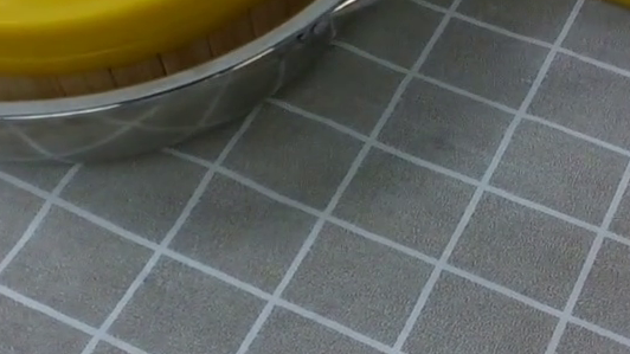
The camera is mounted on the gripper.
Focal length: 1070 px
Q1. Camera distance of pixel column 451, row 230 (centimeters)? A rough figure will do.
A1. Approx. 40 cm

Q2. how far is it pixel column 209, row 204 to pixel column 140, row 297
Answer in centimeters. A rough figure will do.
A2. Approx. 5 cm

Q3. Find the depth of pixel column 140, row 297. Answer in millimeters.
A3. Approx. 387 mm

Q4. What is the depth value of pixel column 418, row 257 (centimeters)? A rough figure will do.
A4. Approx. 39 cm

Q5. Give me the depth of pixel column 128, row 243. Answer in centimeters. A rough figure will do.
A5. Approx. 40 cm

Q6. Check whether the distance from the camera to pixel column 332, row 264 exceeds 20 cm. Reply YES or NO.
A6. YES

